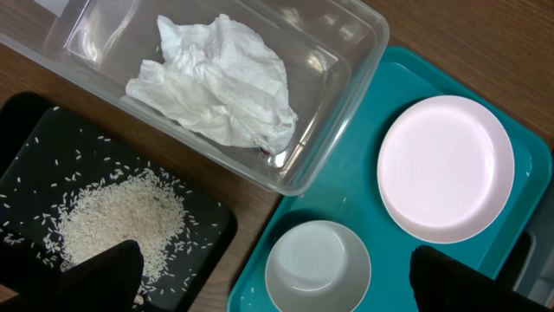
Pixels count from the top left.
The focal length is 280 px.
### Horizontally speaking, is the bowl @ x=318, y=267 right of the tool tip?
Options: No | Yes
Yes

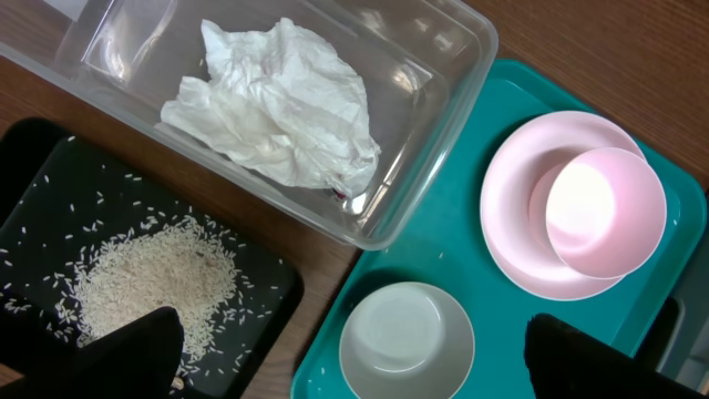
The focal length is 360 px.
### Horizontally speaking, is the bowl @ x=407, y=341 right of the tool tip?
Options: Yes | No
Yes

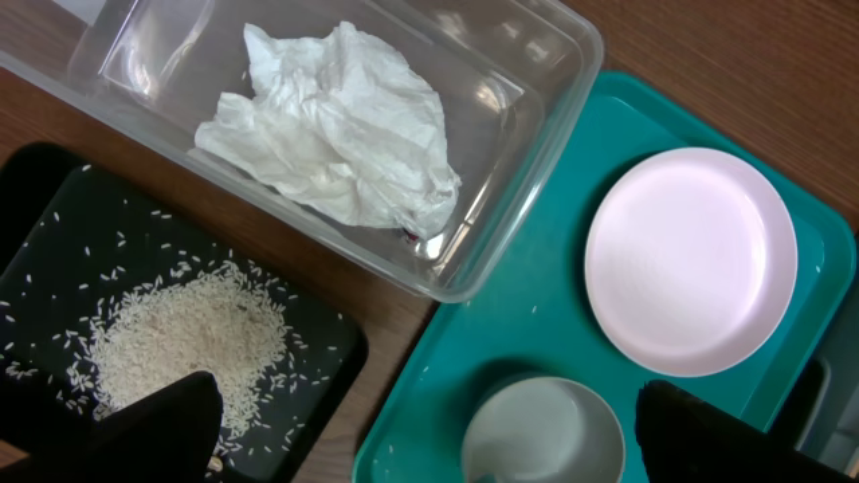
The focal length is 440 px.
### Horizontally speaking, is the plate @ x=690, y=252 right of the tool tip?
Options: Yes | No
Yes

